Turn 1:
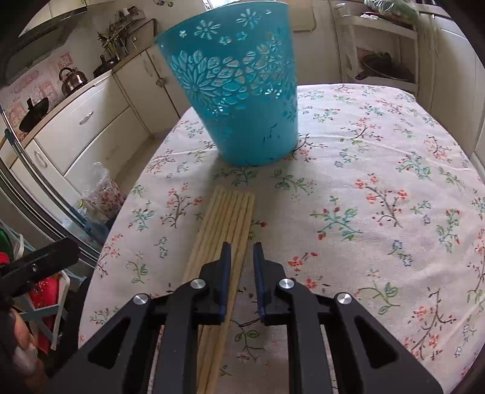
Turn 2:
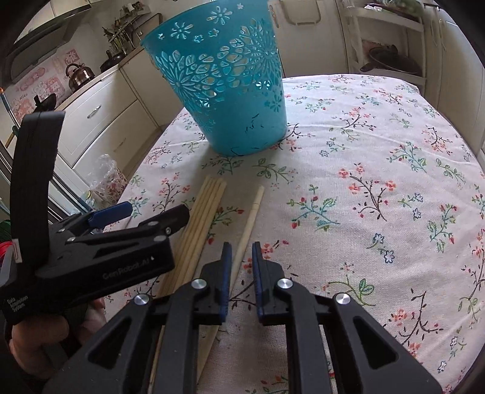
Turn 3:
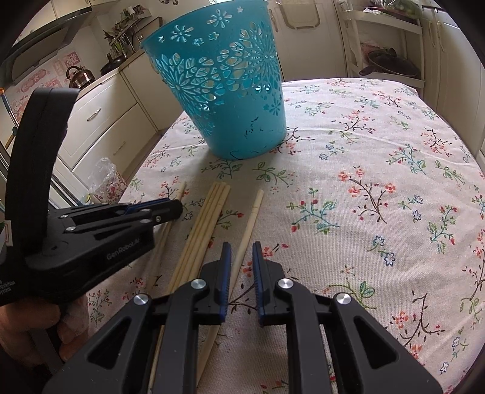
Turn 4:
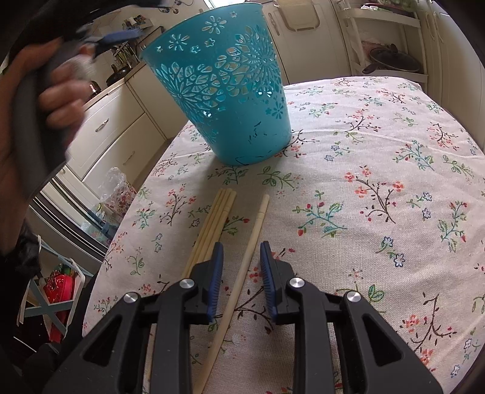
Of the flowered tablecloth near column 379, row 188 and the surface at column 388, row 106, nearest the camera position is the flowered tablecloth near column 379, row 188.
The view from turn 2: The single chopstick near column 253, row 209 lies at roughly 15.5 cm from the camera.
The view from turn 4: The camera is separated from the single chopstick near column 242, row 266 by 12.8 cm.
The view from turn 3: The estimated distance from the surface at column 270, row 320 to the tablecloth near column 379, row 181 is 14.2 cm.
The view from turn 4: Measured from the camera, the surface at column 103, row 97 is 89.1 cm away.
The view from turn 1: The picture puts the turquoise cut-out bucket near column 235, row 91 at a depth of 12.9 cm.
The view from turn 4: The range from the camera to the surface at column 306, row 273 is 10.8 cm.
